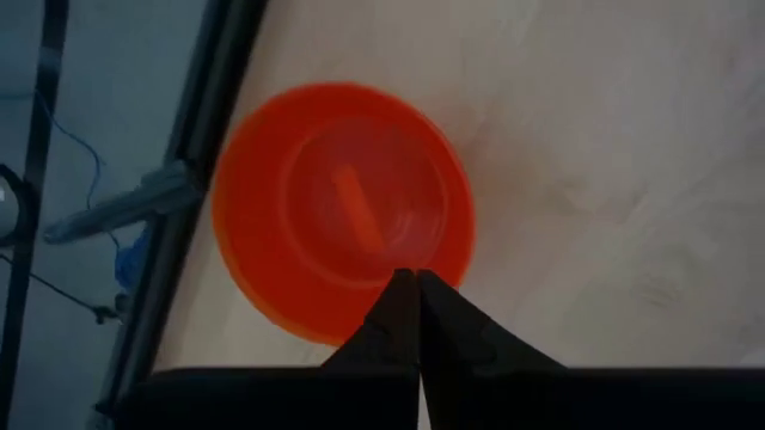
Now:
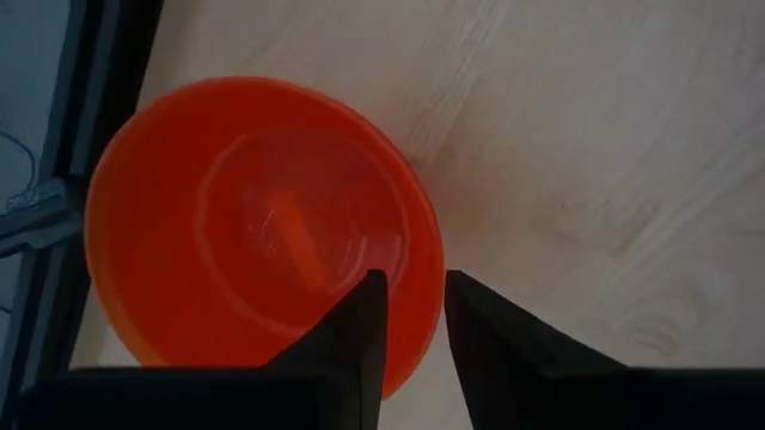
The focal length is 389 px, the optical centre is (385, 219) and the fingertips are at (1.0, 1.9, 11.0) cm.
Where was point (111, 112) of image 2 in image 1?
[219, 108]
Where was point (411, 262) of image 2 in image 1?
[448, 232]
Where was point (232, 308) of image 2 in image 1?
[308, 261]
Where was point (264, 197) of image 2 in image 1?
[334, 176]
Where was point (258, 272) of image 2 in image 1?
[328, 235]
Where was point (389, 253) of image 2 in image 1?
[430, 226]
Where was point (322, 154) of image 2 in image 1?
[383, 141]
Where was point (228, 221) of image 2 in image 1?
[307, 193]
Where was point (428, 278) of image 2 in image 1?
[463, 242]
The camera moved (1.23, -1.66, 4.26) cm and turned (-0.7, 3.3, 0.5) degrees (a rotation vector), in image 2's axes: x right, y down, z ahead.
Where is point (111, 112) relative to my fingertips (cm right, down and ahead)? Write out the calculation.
Match in image 1: (219, 108)
Lens distortion: small
With the camera's turn undone = (219, 108) rotated by (0.7, -3.3, -0.5) degrees = (190, 101)
Parallax in x = 190 − 111 = 79 px
Pixels from centre = 190 − 385 = -195 px
Depth = (focal length × move right − pixels from centre × move ahead) / parallax = (389 × 1.23 − (-195) × 4.26) / 79 = (478.47 − (-830.7)) / 79 = 1309.17 / 79 = 16.6 cm
Right of the camera ≈ -11.9 cm
Down from the camera ≈ -4.6 cm
From the fingertips = (right, down, depth) − fingertips = (-11.9, -4.6, 16.6) − (1.0, 1.9, 11.0) = (-12.9, -6.5, 5.6) cm
Is that point where the fingertips would close? no
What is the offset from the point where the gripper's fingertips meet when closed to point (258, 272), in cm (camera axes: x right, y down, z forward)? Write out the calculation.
Match in image 1: (328, 235)
Lens distortion: small
With the camera's turn undone = (328, 235) rotated by (0.7, -3.3, -0.5) degrees = (305, 231)
Parallax in x = 305 − 258 = 47 px
Pixels from centre = 305 − 385 = -80 px
Depth = (focal length × move right − pixels from centre × move ahead) / parallax = (389 × 1.23 − (-80) × 4.26) / 47 = (478.47 − (-340.8)) / 47 = 819.27 / 47 = 17.4 cm
Right of the camera = (x − centre x) × depth / focal length = (258 − 385) × 17.4 / 389 = -5.7 cm
Down from the camera = (y − centre y) × depth / focal length = (272 − 219) × 17.4 / 389 = 2.4 cm
From the fingertips = (right, down, depth) − fingertips = (-5.7, 2.4, 17.4) − (1.0, 1.9, 11.0) = (-6.7, 0.5, 6.4) cm
Is that point where the fingertips would close? no
